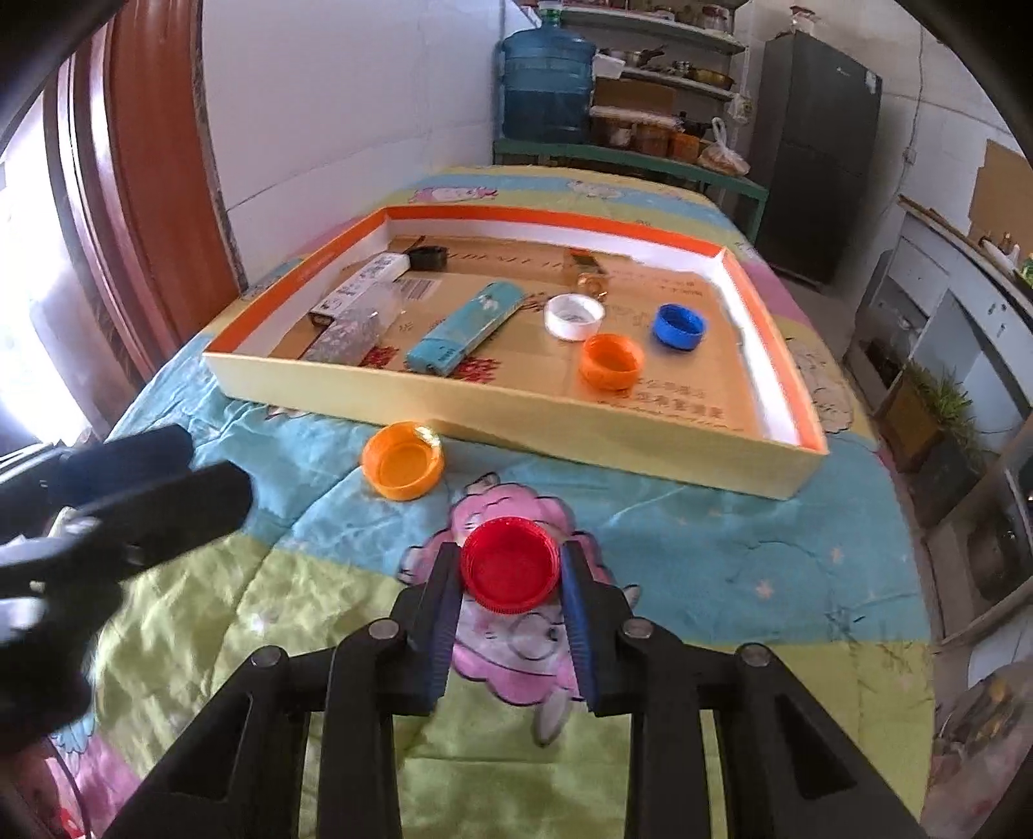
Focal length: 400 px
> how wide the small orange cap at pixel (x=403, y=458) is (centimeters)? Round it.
3 centimeters
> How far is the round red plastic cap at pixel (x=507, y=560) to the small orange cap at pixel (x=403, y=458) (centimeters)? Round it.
6 centimeters
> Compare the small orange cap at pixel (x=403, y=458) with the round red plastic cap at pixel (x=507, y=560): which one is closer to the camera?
the round red plastic cap
